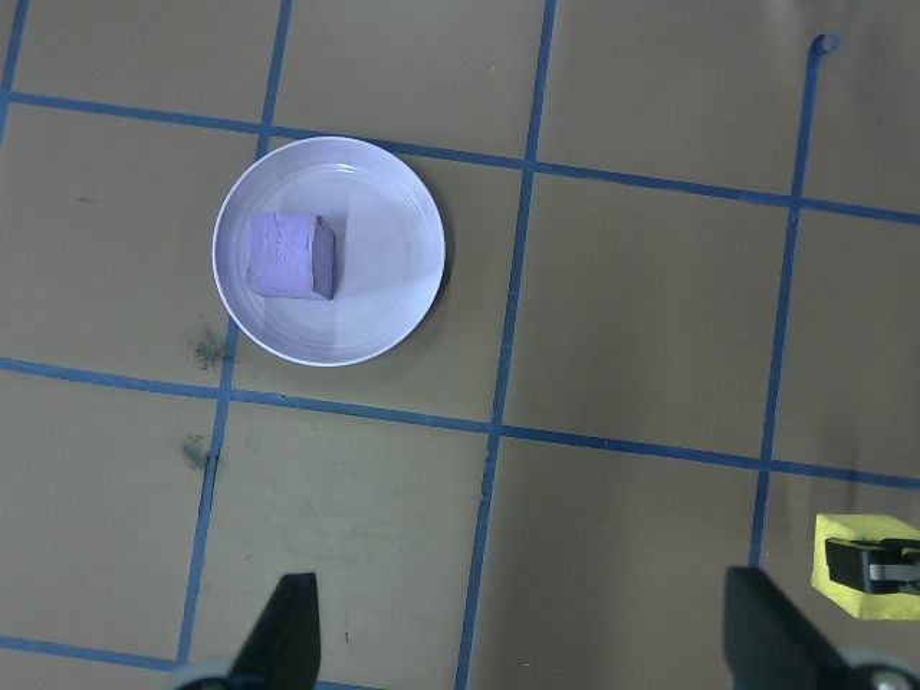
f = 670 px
Input: Suppose the purple block at [292, 245] gets the label 'larger item' and the plate at [347, 180] gets 'smaller item'. Is that labeling mistaken? Answer in JSON.
Output: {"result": "yes"}
Input: Which would be more likely to stick out past the edges of a small coaster if placed on it, the plate at [347, 180] or the purple block at [292, 245]? Answer in JSON.
Output: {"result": "the plate"}
